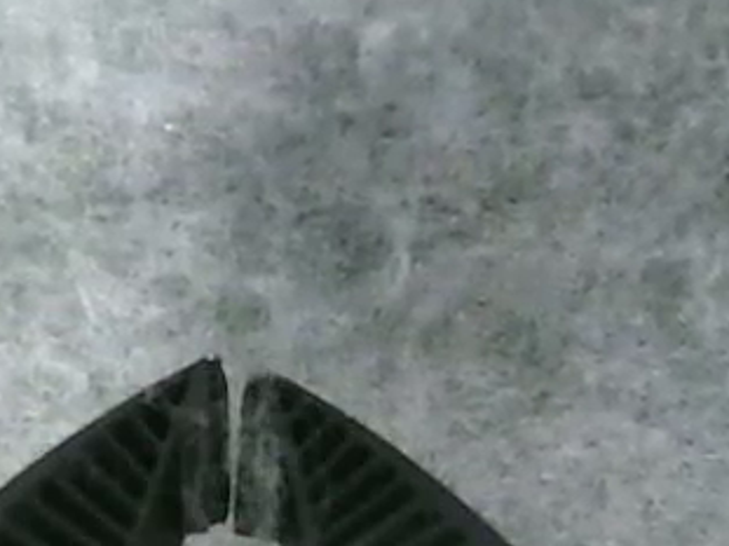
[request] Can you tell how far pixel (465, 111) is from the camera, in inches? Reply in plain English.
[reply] Around 4.8 inches.
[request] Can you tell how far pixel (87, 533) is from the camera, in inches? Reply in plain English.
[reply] Around 3.8 inches.
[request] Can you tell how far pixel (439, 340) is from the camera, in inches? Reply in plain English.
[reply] Around 5.1 inches.
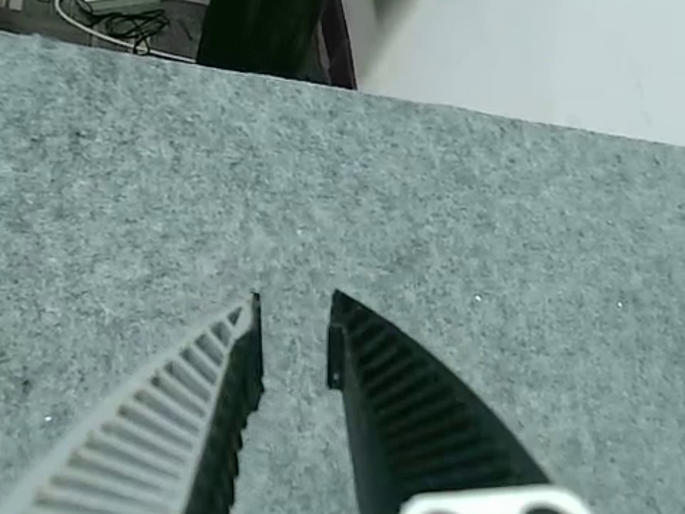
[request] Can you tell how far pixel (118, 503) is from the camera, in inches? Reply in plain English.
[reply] Around 3.3 inches.
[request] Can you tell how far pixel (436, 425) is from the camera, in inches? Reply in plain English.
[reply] Around 4.0 inches.
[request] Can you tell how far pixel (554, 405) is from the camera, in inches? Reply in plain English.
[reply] Around 11.4 inches.
